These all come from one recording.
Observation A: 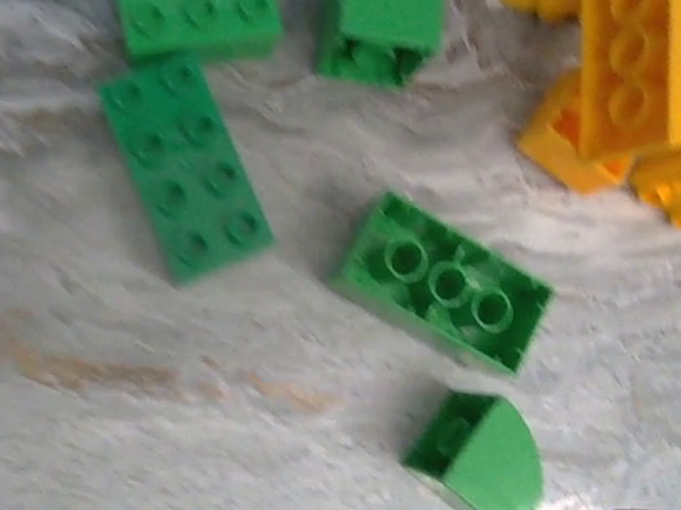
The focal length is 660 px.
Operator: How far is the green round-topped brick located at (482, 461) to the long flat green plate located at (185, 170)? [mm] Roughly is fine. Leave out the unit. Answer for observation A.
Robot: 122
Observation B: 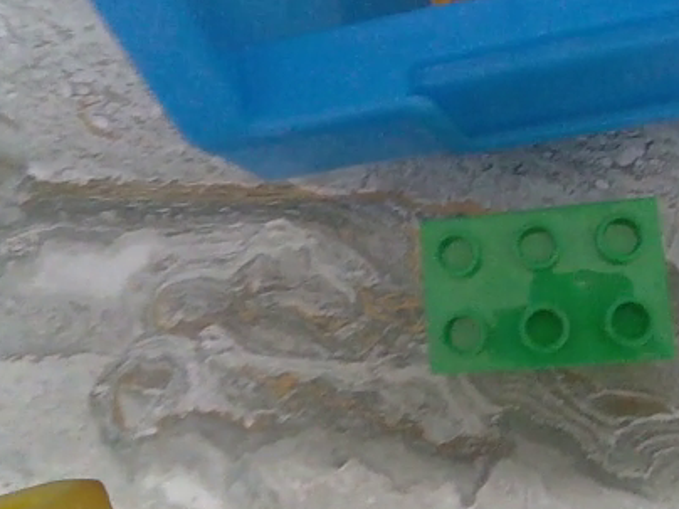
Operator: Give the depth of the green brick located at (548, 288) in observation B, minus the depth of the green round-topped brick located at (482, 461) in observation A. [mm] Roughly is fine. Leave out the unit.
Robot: -60
